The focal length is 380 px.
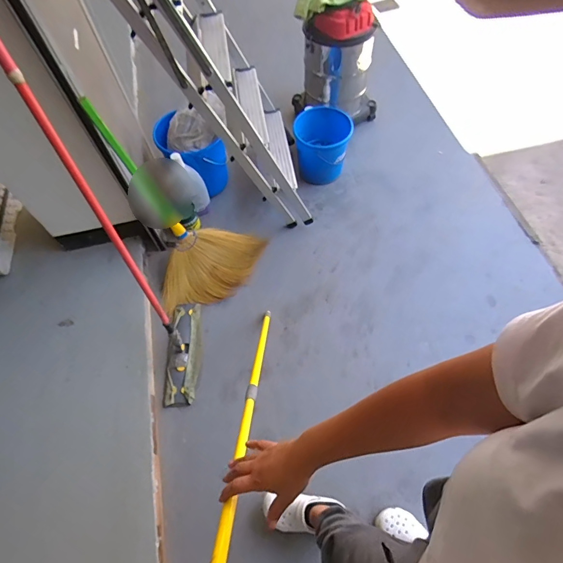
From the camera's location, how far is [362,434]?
451 millimetres

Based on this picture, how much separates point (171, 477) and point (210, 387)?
309 millimetres

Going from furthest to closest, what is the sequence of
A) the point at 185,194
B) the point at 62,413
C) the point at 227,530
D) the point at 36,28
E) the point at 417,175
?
the point at 417,175
the point at 185,194
the point at 62,413
the point at 36,28
the point at 227,530

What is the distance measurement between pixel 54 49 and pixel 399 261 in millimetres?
1355

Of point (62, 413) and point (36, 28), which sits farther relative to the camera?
point (62, 413)

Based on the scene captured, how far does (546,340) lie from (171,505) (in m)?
1.247

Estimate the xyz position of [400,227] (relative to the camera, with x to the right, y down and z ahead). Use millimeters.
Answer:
(528, -239, 1672)

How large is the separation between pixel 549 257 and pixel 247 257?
1.310 meters

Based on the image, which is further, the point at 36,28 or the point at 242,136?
the point at 242,136

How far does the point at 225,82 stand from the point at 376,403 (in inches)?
41.04

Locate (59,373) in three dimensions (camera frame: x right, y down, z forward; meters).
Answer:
(-0.820, 0.339, 1.391)

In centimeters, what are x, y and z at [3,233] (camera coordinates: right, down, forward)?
(-119.9, -20.5, 162.7)

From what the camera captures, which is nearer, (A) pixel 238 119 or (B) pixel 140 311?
(A) pixel 238 119

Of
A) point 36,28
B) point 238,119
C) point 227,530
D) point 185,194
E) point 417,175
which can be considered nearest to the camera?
point 227,530

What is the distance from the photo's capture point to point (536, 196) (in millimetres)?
1815

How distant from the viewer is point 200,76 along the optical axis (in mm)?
1092

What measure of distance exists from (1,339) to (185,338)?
0.698 metres

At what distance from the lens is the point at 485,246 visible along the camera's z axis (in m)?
1.616

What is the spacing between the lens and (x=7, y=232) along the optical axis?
163.3 cm

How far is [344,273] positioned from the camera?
1586mm

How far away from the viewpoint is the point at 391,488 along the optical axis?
121.8 cm

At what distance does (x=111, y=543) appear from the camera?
4.065 ft

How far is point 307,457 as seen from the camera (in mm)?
491
